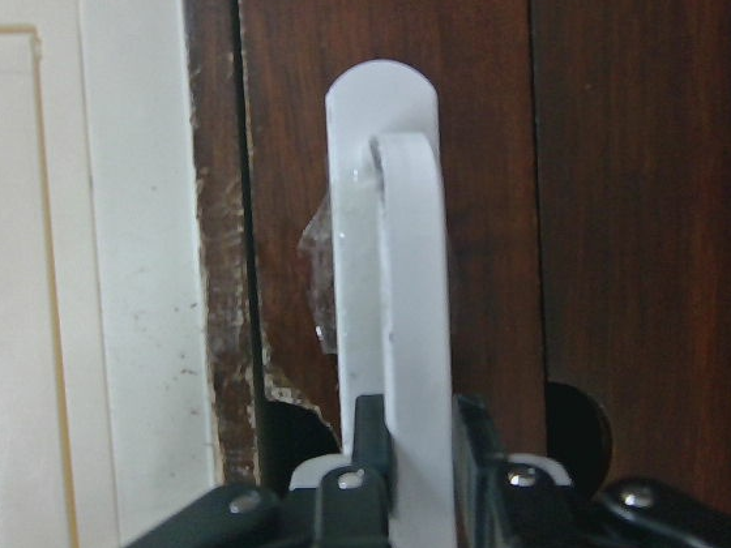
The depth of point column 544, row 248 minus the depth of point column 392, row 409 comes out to 1.4 inches.
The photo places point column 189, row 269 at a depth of 6.6 inches.
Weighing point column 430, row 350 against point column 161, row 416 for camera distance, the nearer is point column 430, row 350.
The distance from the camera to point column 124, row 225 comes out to 6.6 inches.
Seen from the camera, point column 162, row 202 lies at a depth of 6.6 inches.
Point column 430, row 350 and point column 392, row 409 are 0.6 inches apart.
